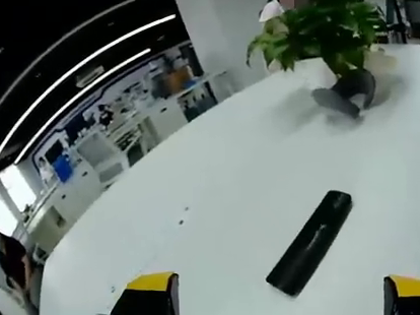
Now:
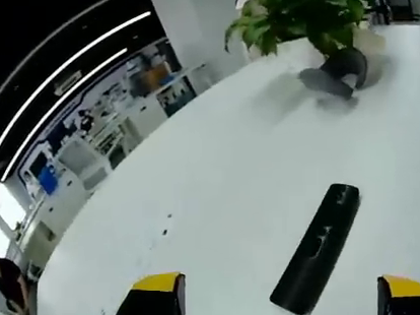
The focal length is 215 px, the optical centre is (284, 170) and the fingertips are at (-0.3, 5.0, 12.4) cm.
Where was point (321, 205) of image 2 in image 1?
[318, 207]
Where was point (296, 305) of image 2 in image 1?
[289, 287]
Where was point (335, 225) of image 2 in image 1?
[328, 224]
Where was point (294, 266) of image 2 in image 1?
[289, 255]
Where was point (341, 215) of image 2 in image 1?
[334, 217]
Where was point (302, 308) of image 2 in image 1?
[293, 289]
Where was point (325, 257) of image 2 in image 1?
[316, 249]
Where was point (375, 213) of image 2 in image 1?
[365, 218]
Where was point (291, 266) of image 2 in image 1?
[287, 255]
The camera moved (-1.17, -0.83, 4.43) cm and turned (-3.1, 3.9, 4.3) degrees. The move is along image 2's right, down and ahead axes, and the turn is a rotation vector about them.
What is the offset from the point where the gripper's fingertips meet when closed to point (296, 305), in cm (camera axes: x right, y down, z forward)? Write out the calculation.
Same point in image 1: (289, 287)
Lens distortion: too large to triangulate
Estimated depth ≈ 16.2 cm
Right of the camera ≈ 1.1 cm
Down from the camera ≈ 11.8 cm
Offset = (right, down, depth) − fingertips = (1.1, 11.8, 16.2) − (-0.3, 5.0, 12.4) = (1.4, 6.8, 3.8) cm
Between the fingers? no
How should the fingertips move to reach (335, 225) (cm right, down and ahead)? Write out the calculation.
Same point in image 1: (328, 224)
Lens distortion: small
With the camera's turn undone = (328, 224) rotated by (3.1, -3.9, -4.3) degrees = (316, 208)
Disparity in x = 316 − 335 = -19 px
Pixels from centre = 316 − 284 = 32 px
Depth = (focal length × move right − pixels from centre × move ahead) ÷ disparity = (215 × (-1.17) − 32 × 4.43) ÷ (-19) = (-251.55 − 141.76) ÷ (-19) = -393.31 ÷ (-19) = 20.7 cm
Right of the camera ≈ 5.1 cm
Down from the camera ≈ 5.5 cm
Offset = (right, down, depth) − fingertips = (5.1, 5.5, 20.7) − (-0.3, 5.0, 12.4) = (5.4, 0.5, 8.3) cm
Between the fingers? no
